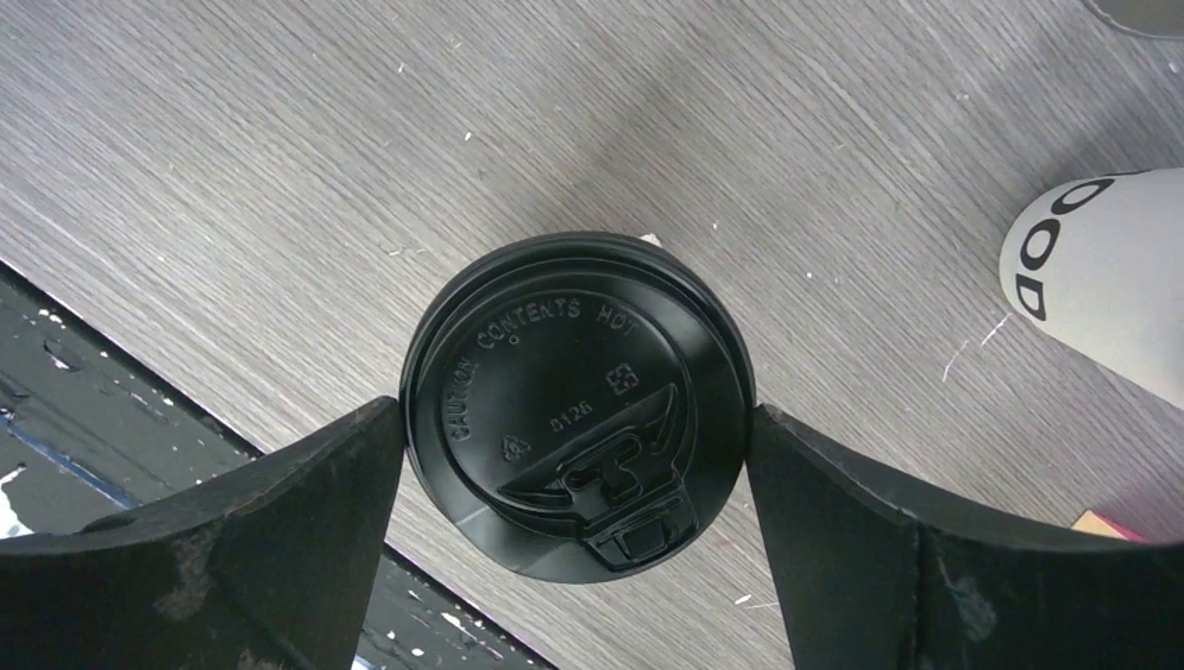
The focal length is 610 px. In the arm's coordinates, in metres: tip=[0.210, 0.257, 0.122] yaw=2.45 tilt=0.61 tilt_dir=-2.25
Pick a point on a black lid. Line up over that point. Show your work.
Black lid: pixel (577, 394)
Going straight down, the gripper lands at: (572, 415)
Offset right in the image ≈ 0.002 m
Offset up in the image ≈ 0.009 m
Image right, in the arm's axes = (cos(yaw), sin(yaw)) = (cos(2.45), sin(2.45)) = (-0.770, 0.638)
Image up, in the arm's axes = (-sin(yaw), cos(yaw)) = (-0.638, -0.770)
Move = offset right * image right + offset up * image up = 0.002 * (-0.770, 0.638) + 0.009 * (-0.638, -0.770) = (-0.007, -0.006) m
Target = tip + move = (0.210, 0.257) + (-0.007, -0.006) = (0.203, 0.251) m
Length of the move = sqrt((-0.007)^2 + (-0.006)^2) = 0.009 m
Lined up to begin with (within 0.02 m)? 0.009 < 0.02, so yes
